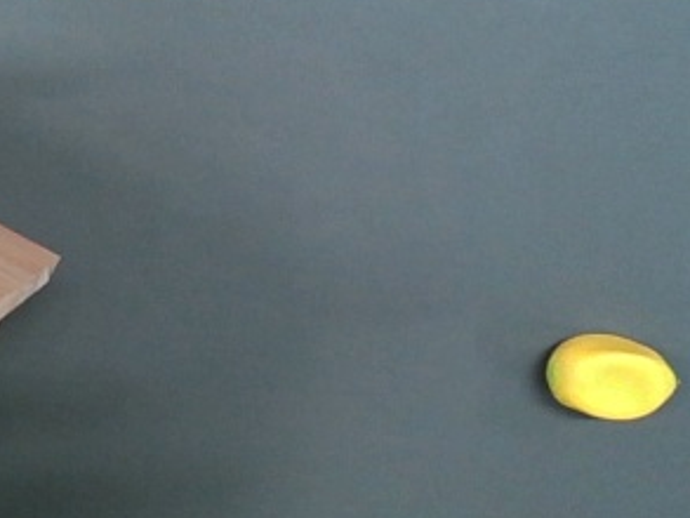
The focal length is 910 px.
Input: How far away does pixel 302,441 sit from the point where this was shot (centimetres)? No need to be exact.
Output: approx. 66 centimetres
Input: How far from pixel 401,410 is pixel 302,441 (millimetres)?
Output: approx. 74 millimetres
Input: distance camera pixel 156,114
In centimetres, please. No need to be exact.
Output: approx. 60 centimetres
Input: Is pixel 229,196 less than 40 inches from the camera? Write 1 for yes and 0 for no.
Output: 1
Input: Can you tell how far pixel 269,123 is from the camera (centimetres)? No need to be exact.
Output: approx. 61 centimetres
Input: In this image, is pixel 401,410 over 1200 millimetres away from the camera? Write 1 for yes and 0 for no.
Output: 0
